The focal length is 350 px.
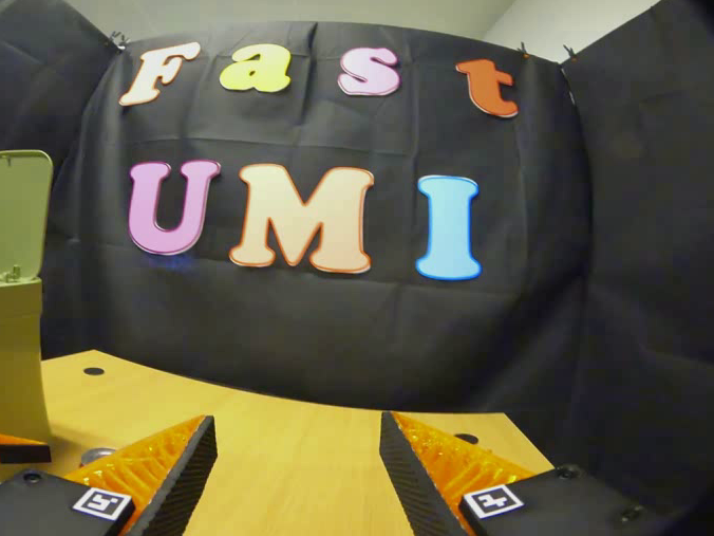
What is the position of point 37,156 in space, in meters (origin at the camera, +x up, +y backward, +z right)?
(0.168, -0.261, -0.369)

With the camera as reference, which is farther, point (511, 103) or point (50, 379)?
point (511, 103)

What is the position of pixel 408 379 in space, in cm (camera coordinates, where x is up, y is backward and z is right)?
(-29.5, -79.1, 13.1)

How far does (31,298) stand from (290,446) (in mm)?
477

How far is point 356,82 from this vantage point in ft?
2.969

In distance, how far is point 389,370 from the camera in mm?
793

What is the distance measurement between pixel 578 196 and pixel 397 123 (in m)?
0.554

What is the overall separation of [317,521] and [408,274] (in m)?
0.622

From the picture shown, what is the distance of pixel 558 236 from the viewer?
807mm

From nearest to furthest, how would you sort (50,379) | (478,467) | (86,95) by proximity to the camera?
(478,467)
(50,379)
(86,95)

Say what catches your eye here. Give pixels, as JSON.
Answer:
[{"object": "lid", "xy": [3, 215]}]

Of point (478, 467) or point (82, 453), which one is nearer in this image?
point (478, 467)

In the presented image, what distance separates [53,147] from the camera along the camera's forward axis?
0.771m

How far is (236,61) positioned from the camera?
0.925 metres

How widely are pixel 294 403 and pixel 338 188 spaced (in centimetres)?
59.3

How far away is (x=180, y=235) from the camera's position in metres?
0.845

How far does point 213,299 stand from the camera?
82.2cm

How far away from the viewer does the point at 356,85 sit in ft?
2.964
